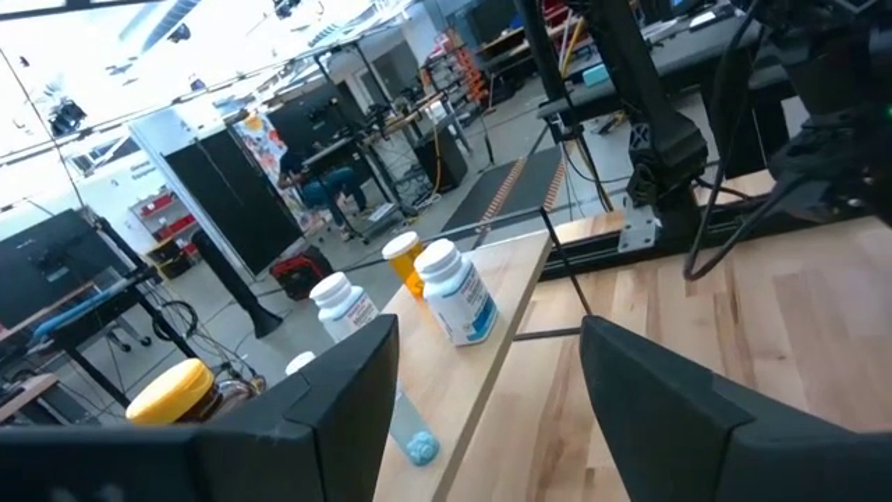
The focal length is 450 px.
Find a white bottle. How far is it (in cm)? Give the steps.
Location: (456, 294)
Edge pixels: (428, 245), (481, 340)
Span in the image = sqrt((481 - 428)^2 + (340 - 245)^2) = 109 px
True span ≈ 9.2 cm
Distance from the camera = focal length * true span / span in the image = 450 * 9.2 / 109 = 38.0 cm
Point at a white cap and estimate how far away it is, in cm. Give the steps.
Location: (404, 241)
Edge pixels: (381, 254), (418, 236)
Span in the image = sqrt((418 - 381)^2 + (254 - 236)^2) = 41 px
True span ≈ 4.5 cm
Distance from the camera = focal length * true span / span in the image = 450 * 4.5 / 41 = 49.4 cm
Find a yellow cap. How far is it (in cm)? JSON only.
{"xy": [174, 391], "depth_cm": 25.1}
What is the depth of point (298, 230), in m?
5.021
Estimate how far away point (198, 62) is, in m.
4.589
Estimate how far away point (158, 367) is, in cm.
352.1
